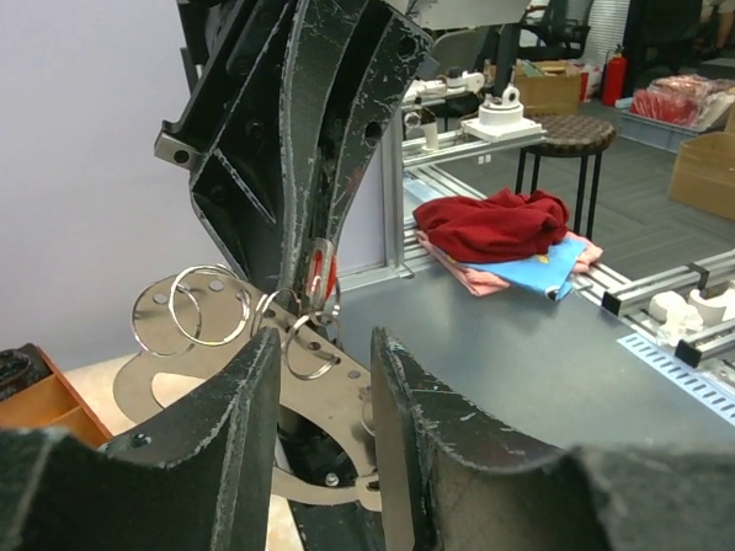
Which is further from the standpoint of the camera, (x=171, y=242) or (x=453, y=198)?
(x=453, y=198)

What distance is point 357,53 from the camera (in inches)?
7.55

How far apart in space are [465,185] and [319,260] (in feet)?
3.539

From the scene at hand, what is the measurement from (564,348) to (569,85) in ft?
12.280

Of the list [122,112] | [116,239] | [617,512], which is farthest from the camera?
[116,239]

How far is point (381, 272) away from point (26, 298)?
543 mm

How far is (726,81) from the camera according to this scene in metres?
3.518

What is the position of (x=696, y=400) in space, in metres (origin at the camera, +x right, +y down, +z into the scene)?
(0.371, 0.142, 0.629)

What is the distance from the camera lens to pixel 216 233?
0.197 m

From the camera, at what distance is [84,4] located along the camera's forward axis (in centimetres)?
59.6

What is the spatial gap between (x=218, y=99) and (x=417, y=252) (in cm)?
75.9

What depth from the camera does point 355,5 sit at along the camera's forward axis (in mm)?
181

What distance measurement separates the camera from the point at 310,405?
0.180 m

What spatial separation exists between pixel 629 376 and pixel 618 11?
4.522 m

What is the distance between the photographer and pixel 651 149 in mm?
3602

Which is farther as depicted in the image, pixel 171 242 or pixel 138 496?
pixel 171 242

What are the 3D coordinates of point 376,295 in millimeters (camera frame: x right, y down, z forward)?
(12, 32, 844)

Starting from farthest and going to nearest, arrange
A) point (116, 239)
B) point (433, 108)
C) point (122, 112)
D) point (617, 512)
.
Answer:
point (433, 108), point (116, 239), point (122, 112), point (617, 512)

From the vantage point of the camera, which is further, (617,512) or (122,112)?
(122,112)

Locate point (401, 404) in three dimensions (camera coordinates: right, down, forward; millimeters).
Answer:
(6, 23, 94)

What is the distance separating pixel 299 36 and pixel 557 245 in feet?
2.587

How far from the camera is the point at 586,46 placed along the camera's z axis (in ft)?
14.550

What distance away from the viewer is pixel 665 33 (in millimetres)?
4190
